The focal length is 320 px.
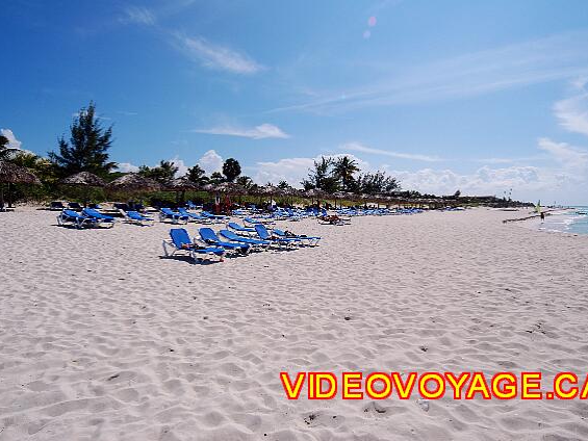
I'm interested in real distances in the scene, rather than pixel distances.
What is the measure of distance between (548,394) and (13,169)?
22742mm

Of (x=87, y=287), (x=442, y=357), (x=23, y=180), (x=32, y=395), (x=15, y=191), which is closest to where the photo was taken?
(x=32, y=395)

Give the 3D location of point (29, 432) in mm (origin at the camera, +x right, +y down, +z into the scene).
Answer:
(-1659, 1330, 2023)

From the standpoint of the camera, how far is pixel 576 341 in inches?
136

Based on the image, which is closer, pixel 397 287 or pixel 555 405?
pixel 555 405

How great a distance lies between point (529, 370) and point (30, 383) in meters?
4.22

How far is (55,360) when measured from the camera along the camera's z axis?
2.89 metres

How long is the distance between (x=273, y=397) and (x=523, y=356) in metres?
2.51

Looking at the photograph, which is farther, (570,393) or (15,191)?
(15,191)

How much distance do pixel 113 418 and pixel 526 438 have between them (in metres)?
2.72

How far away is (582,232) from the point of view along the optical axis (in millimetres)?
21454

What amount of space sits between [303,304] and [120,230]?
1026 cm

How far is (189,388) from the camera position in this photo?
8.30 ft

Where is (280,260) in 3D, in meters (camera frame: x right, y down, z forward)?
(-0.34, 1.00, 7.97)

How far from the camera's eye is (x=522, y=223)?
106 feet

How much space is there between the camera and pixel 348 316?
415cm

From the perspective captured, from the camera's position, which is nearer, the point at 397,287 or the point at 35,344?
the point at 35,344

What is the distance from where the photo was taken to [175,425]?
6.91ft

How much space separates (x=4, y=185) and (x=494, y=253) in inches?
1100

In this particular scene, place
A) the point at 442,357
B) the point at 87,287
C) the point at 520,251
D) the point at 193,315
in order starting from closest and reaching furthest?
the point at 442,357, the point at 193,315, the point at 87,287, the point at 520,251

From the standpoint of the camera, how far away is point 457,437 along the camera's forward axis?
207 centimetres

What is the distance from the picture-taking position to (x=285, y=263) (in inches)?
299

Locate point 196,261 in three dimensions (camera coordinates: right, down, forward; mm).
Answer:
(-2263, 955, 7440)
